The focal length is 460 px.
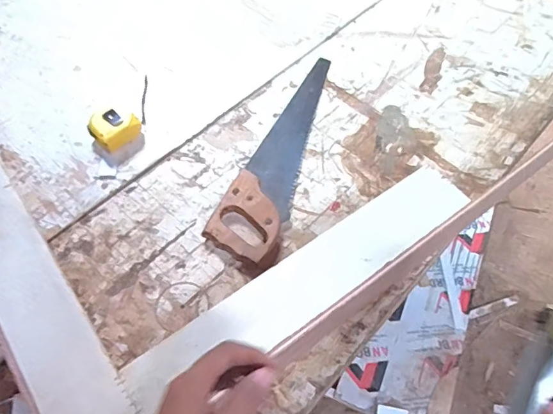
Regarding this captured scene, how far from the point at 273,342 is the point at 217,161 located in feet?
1.182

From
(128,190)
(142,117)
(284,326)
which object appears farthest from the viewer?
(142,117)

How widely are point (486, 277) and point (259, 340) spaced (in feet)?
4.220

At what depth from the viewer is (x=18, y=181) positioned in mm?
737

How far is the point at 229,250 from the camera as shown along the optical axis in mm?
683

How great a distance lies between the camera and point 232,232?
2.244 ft

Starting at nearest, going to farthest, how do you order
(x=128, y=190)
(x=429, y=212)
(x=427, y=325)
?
(x=429, y=212), (x=128, y=190), (x=427, y=325)

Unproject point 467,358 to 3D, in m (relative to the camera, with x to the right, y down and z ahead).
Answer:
(0.576, 0.458, 1.389)

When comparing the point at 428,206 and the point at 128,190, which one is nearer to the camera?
the point at 428,206

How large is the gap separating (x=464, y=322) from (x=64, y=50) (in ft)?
4.342

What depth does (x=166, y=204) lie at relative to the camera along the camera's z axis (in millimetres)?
732

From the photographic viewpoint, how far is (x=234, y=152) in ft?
2.603

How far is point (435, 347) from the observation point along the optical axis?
1.398 meters

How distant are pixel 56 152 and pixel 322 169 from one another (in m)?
0.450

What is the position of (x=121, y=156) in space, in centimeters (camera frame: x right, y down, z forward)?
(-25.8, -8.5, 77.1)

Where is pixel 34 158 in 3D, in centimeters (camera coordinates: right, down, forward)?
(-40.2, -8.1, 76.8)

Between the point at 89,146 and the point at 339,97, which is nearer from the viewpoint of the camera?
the point at 89,146

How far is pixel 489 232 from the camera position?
1652 mm

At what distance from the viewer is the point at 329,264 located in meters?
0.581

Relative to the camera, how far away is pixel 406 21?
100.4 centimetres

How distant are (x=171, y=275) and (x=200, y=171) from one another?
0.190 meters

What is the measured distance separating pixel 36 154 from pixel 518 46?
974 millimetres
